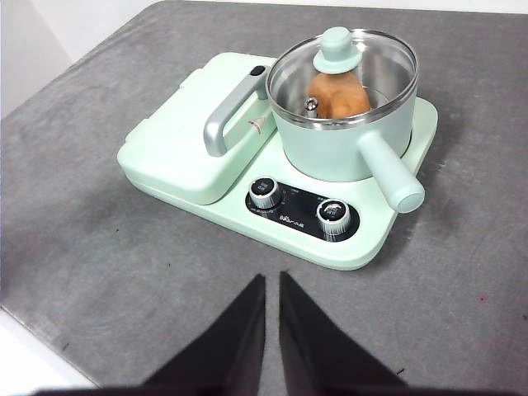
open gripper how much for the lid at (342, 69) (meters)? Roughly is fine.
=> 0.04 meters
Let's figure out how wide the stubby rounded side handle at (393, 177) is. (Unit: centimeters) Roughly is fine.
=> 3 centimeters
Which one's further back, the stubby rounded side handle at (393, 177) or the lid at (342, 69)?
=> the lid
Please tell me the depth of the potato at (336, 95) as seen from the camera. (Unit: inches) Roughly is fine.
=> 15 inches
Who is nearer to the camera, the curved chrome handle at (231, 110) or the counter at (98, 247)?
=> the curved chrome handle
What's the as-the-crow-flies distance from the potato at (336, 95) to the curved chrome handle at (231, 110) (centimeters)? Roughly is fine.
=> 12 centimeters
